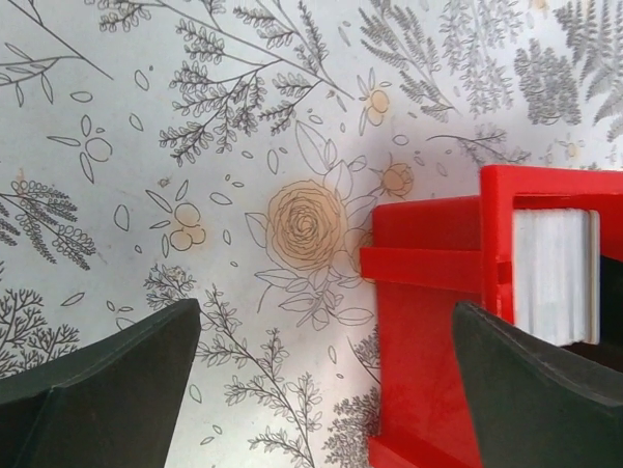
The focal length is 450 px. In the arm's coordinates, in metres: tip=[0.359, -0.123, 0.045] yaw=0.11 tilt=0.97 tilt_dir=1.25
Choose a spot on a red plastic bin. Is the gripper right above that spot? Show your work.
Red plastic bin: at (435, 262)
Going straight down, the gripper lands at: (272, 296)
Offset right in the image ≈ 0.043 m
Offset up in the image ≈ 0.015 m
Image right, in the arm's axes = (cos(yaw), sin(yaw)) = (cos(0.11), sin(0.11)) = (0.994, 0.110)
Image up, in the arm's axes = (-sin(yaw), cos(yaw)) = (-0.110, 0.994)
Move = offset right × image right + offset up × image up = 0.043 × (0.994, 0.110) + 0.015 × (-0.110, 0.994) = (0.041, 0.020) m
New position = tip + move = (0.359, -0.123) + (0.041, 0.020) = (0.400, -0.103) m
Length of the move = √(0.041² + 0.020²) = 0.046 m
Lined up (within 0.02 m)? 0.046 ≥ 0.02, so no
